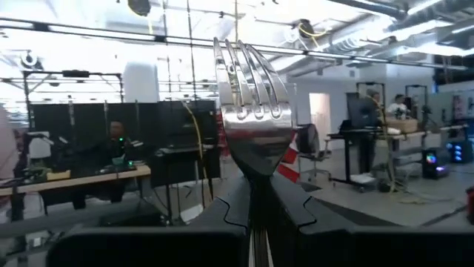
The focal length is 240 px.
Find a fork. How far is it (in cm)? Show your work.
Location: (255, 110)
Edge pixels: (231, 153), (289, 145)
Apparent size = √((289 − 231)² + (153 − 145)²) = 59 px
Actual size ≈ 2.2 cm
Distance from the camera = focal length × actual size / apparent size = 240 × 2.2 / 59 = 8.9 cm
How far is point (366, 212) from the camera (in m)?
2.905
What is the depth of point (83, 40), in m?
2.967
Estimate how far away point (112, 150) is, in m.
2.507
